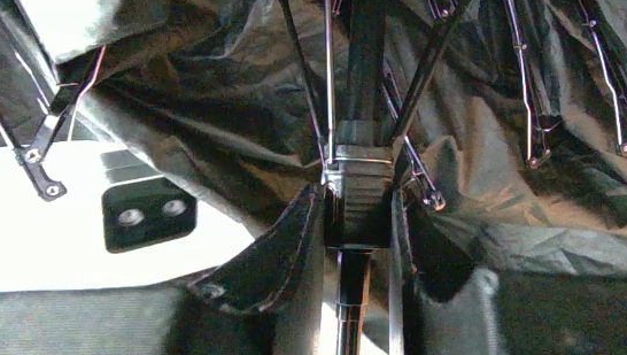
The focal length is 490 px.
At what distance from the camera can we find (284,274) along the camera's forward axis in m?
0.085

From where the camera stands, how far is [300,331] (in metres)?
0.084

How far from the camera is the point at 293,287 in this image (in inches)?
3.08

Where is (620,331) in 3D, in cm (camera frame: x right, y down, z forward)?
(2.0, 1.0, 3.1)

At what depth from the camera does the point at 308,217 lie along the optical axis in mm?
114

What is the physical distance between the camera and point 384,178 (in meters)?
0.130

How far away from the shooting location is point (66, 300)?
0.037m

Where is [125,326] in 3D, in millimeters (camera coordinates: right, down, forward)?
(-12, 10, 35)

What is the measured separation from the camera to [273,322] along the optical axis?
60mm

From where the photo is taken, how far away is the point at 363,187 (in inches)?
5.15

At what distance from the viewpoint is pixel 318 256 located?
0.360ft

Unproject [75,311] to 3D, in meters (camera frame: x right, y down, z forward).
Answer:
(-0.016, 0.009, 0.036)
